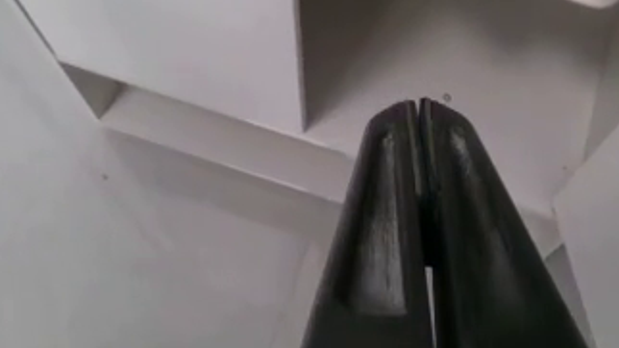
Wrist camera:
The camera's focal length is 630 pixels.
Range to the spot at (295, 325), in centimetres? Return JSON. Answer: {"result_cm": 82.8}
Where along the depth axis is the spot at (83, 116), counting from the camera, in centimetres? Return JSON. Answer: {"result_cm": 90.8}
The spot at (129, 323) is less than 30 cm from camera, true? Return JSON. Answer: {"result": false}
